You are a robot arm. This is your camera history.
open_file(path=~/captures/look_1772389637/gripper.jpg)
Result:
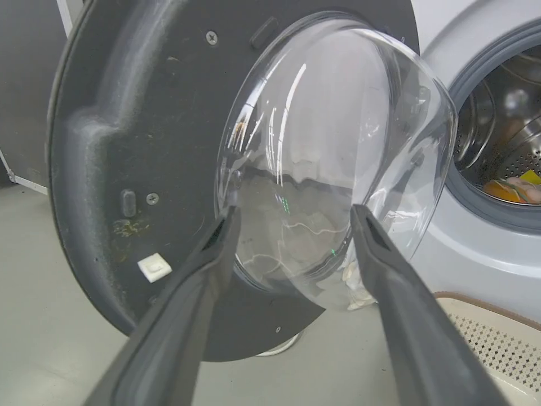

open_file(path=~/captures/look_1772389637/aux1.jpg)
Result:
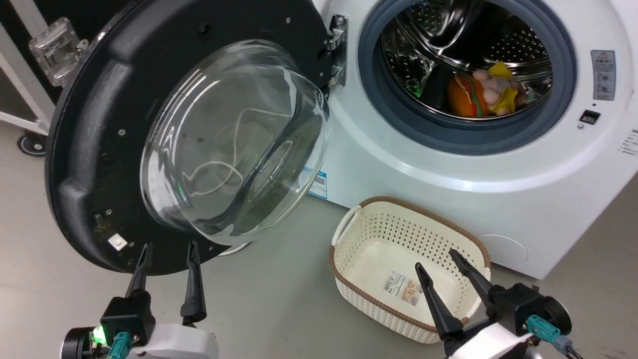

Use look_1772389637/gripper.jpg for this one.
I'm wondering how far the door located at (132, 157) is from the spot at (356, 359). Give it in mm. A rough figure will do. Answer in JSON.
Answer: {"answer_mm": 637}
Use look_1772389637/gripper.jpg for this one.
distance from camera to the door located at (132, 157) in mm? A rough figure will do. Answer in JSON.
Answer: {"answer_mm": 152}
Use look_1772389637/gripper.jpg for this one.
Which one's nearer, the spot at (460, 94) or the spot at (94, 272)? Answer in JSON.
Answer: {"answer": "spot at (94, 272)"}
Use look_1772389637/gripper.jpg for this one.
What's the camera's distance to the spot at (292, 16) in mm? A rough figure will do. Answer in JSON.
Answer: {"answer_mm": 180}
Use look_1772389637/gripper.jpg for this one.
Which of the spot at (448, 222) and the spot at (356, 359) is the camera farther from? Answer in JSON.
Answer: {"answer": "spot at (356, 359)"}
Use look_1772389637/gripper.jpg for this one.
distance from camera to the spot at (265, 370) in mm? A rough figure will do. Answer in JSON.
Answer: {"answer_mm": 604}
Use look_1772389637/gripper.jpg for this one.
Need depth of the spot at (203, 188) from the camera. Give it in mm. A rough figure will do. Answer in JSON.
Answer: {"answer_mm": 184}
